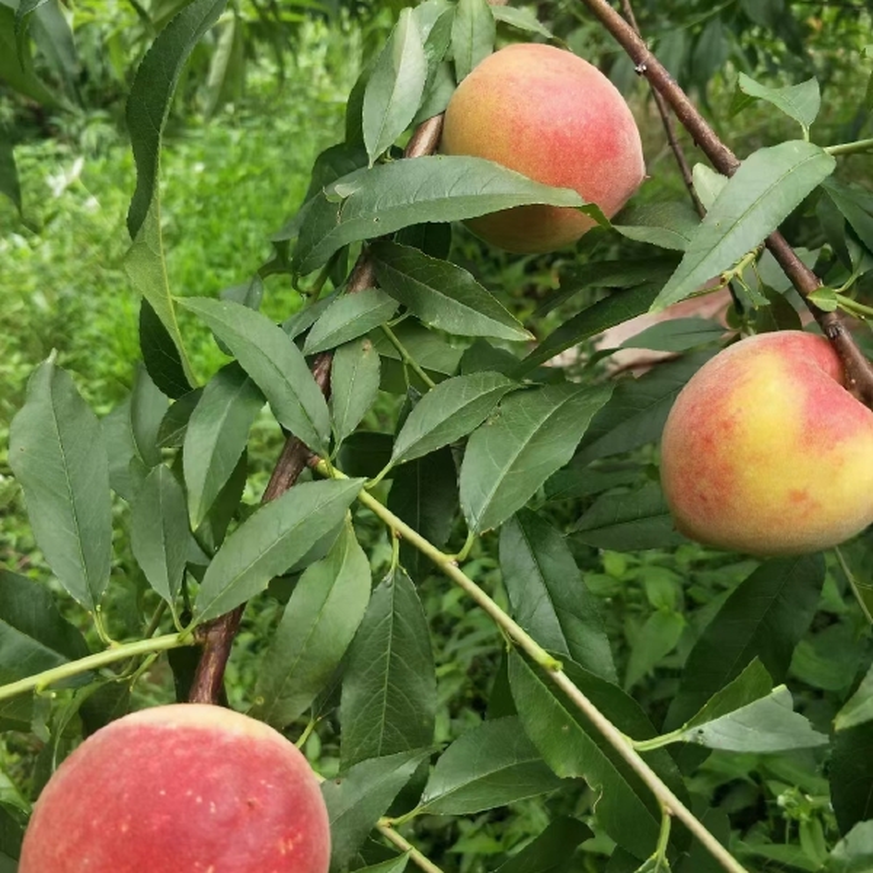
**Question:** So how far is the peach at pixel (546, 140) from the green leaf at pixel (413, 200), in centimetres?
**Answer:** 6.2cm

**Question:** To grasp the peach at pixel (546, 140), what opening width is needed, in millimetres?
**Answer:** 71mm

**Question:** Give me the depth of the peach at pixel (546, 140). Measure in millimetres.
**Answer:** 502mm

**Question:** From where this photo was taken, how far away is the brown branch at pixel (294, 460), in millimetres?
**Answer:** 465mm

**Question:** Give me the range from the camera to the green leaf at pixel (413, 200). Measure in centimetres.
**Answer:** 47.0cm

